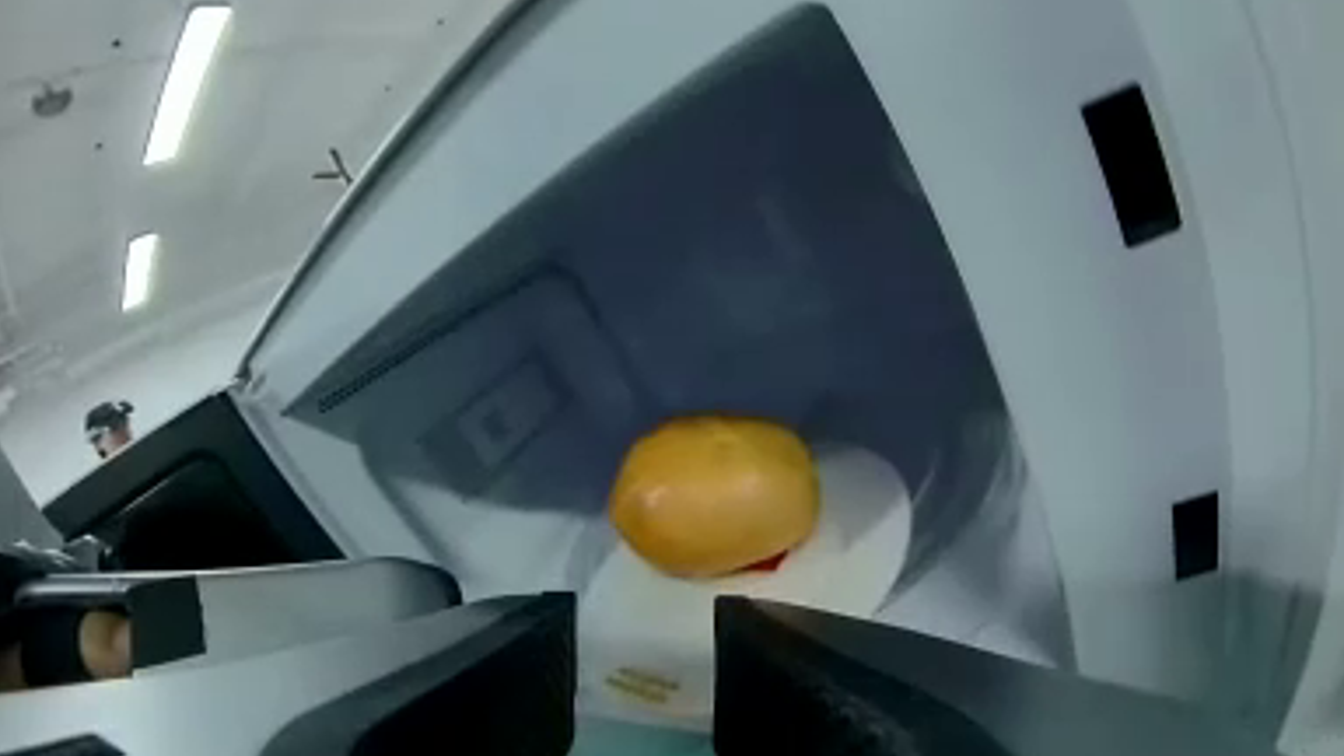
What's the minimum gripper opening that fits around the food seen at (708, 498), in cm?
7.8 cm
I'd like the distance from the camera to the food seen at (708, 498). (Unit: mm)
181 mm
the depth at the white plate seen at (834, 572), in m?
0.181 m
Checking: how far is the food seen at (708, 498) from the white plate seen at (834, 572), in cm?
5.6 cm
